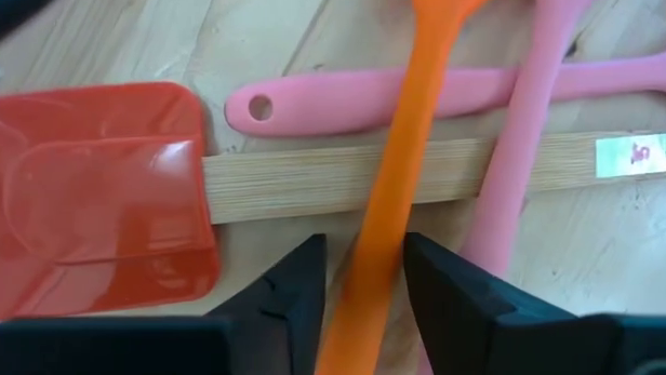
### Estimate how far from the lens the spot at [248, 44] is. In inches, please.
4.0 inches from the camera.

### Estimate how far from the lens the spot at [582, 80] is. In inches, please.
4.3 inches from the camera.

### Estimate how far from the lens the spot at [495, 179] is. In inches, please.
4.0 inches from the camera.

